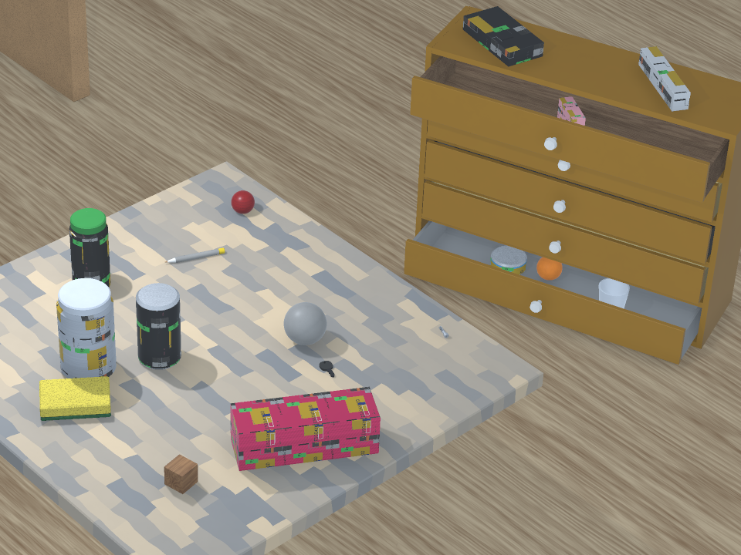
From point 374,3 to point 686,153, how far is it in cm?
164.1

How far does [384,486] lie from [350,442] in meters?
1.343

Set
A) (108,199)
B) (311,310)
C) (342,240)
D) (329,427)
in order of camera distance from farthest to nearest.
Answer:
(108,199) → (342,240) → (311,310) → (329,427)

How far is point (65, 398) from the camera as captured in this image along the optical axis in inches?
123.27

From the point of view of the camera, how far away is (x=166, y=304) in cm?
316.4

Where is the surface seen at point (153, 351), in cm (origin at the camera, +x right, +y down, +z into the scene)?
(-32.8, 11.1, 320.5)

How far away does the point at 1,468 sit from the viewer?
173.24 inches

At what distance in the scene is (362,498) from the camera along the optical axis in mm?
4366

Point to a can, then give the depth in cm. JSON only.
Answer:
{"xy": [158, 326], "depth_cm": 317.6}

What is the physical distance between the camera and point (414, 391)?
10.534 feet

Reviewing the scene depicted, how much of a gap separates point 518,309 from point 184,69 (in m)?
1.331

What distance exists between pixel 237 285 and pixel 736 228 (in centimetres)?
169.9

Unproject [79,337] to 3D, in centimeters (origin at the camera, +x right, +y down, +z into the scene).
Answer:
(-43.0, 8.8, 313.8)

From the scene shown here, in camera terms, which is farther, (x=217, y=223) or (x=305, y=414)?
(x=217, y=223)

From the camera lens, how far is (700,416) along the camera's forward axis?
4611mm

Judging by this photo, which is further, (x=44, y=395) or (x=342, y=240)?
(x=342, y=240)

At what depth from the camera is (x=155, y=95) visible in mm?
5570

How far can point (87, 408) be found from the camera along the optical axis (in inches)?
122.99
